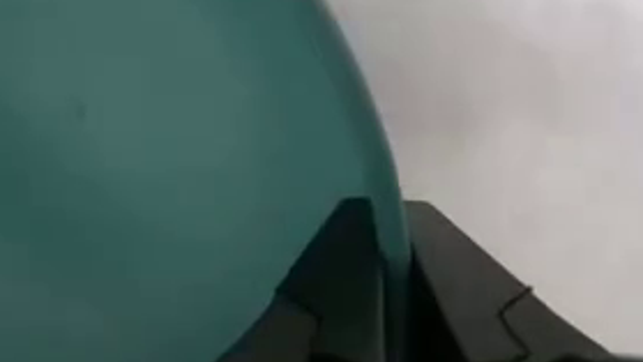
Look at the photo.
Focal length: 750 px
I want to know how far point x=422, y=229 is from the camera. 9.4 centimetres
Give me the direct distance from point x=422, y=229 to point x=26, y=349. 8.6 centimetres
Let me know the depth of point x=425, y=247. 8.8 centimetres
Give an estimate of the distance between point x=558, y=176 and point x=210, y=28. 10.1 centimetres
